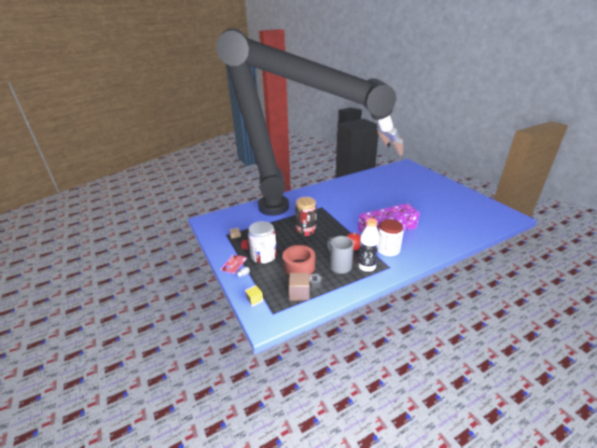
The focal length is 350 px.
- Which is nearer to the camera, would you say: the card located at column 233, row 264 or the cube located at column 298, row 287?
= cube
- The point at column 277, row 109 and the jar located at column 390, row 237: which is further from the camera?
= point at column 277, row 109
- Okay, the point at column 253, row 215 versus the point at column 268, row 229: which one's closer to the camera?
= point at column 268, row 229
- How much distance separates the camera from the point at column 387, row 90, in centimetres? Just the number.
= 111.0
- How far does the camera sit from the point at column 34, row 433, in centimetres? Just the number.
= 157.9
